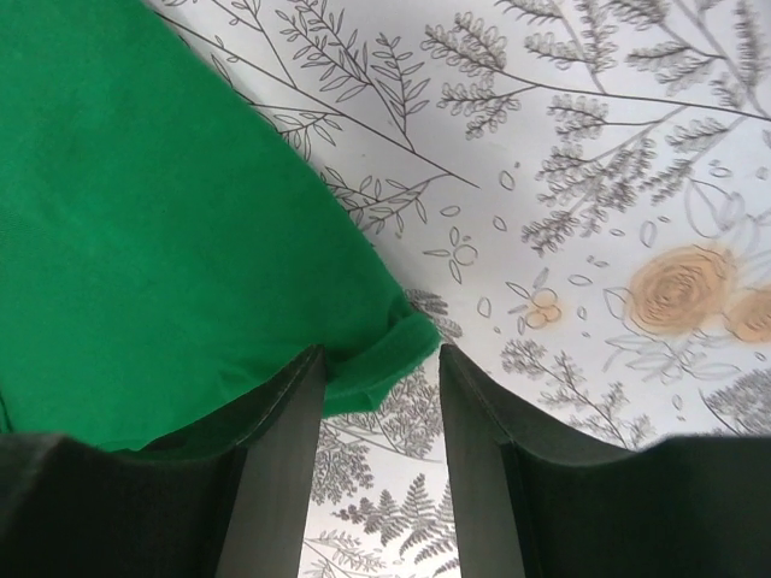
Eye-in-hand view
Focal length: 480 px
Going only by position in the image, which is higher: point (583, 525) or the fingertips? the fingertips
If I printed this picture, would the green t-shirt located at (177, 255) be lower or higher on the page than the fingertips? higher
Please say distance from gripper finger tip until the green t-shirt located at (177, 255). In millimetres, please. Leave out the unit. 75
